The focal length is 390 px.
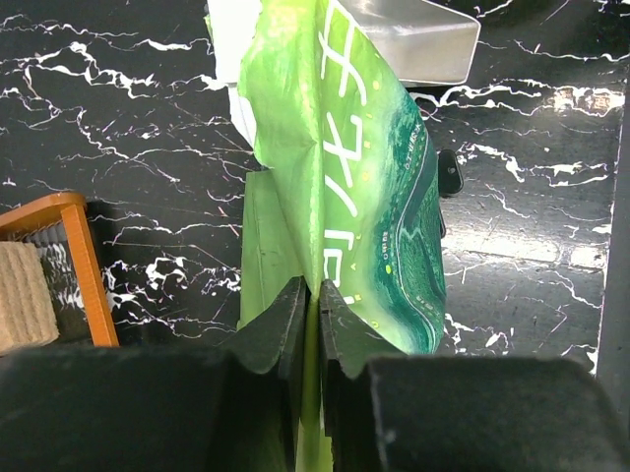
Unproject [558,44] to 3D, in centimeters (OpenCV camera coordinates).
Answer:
(20.3, -16.4, 31.9)

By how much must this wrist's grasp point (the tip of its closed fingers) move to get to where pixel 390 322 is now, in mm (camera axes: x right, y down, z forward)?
(36, 19, 29)

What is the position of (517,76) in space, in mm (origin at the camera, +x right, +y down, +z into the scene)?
(170, -139, 322)

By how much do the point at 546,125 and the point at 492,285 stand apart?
0.462 ft

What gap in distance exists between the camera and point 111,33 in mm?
395

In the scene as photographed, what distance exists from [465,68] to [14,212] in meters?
0.41

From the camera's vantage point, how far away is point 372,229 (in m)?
0.18

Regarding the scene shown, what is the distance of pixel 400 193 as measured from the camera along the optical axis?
7.86 inches

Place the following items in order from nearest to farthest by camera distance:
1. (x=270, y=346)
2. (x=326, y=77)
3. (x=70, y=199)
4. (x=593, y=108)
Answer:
(x=270, y=346), (x=326, y=77), (x=593, y=108), (x=70, y=199)

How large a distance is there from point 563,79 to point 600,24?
0.175 ft

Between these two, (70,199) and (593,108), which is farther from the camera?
(70,199)

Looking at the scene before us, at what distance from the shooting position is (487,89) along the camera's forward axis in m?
0.33

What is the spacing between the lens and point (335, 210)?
0.16 metres

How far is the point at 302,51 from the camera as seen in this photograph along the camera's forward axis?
0.443 ft

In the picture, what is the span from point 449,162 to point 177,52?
28.4 centimetres

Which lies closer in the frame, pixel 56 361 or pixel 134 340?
pixel 56 361

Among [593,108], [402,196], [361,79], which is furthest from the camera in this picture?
[593,108]

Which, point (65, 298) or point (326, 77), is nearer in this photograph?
point (326, 77)

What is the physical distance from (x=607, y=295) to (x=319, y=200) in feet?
0.95

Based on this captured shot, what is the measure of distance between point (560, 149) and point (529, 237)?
0.08 m

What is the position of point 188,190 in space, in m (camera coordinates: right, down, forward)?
(-0.122, -0.047, 0.366)

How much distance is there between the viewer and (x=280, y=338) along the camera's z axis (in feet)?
0.29

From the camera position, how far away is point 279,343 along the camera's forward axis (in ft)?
0.28

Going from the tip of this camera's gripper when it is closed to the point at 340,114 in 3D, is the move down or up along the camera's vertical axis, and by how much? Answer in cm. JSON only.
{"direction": "up", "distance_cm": 7.1}

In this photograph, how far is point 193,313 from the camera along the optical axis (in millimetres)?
355

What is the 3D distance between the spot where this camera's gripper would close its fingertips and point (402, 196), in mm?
83

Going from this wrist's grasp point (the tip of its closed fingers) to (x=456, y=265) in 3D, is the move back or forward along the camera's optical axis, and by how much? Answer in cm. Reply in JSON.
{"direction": "forward", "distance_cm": 16.9}
